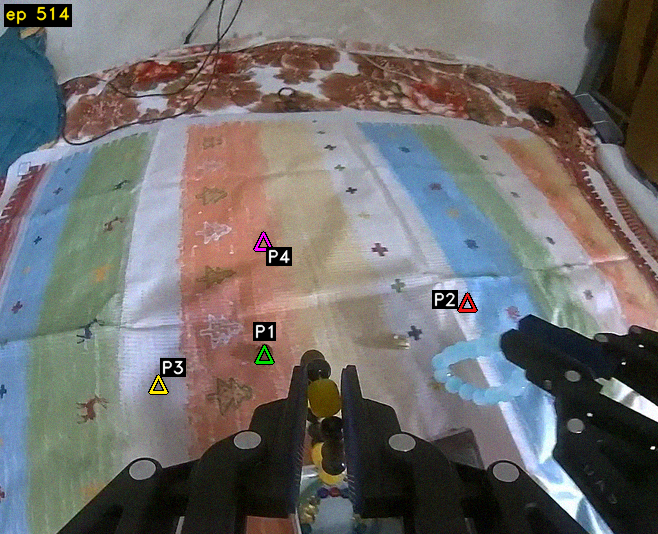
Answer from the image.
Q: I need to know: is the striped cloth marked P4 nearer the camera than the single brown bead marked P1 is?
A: no
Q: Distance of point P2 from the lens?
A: 36.4 cm
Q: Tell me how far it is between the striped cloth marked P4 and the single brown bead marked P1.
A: 14.1 cm
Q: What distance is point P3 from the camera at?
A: 26.3 cm
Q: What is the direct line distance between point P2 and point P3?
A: 33.4 cm
